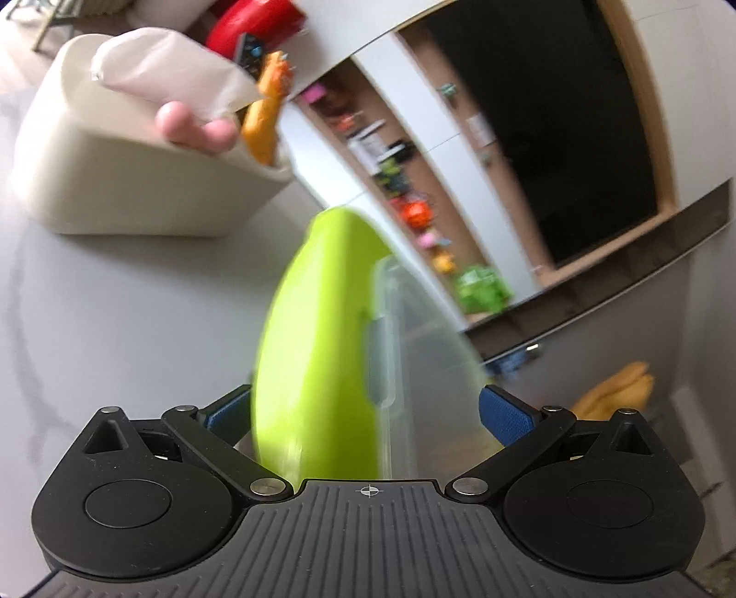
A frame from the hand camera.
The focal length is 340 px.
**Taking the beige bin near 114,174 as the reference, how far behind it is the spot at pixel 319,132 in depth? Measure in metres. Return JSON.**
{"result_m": 1.24}

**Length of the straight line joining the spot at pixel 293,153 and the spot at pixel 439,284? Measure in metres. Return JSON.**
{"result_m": 1.07}

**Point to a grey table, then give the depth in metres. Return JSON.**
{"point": [114, 322], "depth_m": 0.19}

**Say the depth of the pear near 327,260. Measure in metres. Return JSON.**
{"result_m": null}

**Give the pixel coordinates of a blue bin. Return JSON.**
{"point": null}

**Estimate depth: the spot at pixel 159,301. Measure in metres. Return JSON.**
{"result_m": 0.23}

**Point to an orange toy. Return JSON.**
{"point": [267, 119]}

